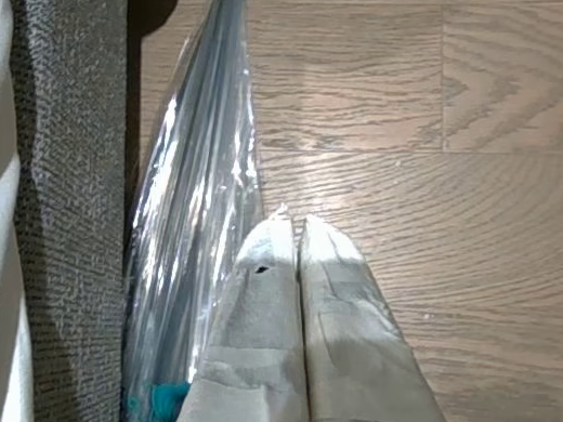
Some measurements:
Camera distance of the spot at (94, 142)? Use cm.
40.0 cm
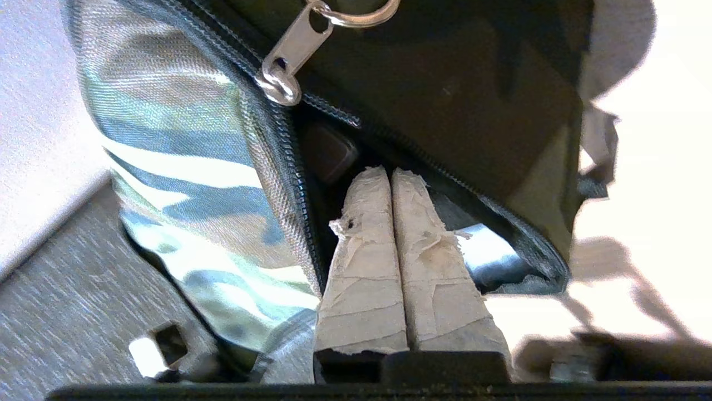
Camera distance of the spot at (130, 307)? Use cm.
57.8 cm
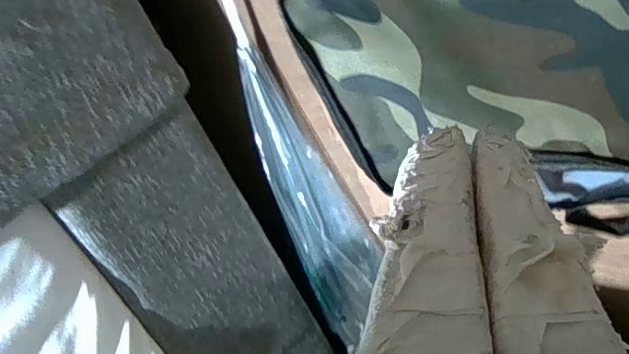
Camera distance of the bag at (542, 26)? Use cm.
32.4 cm
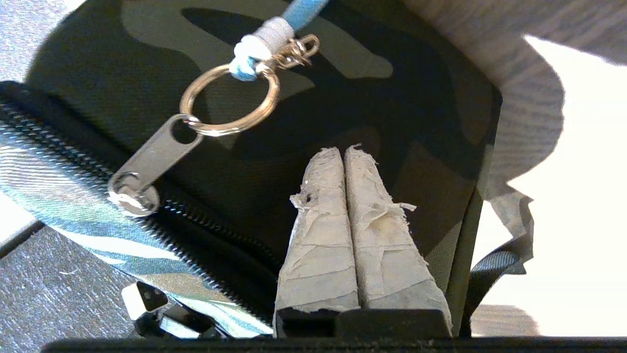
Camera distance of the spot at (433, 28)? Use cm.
18.6 cm
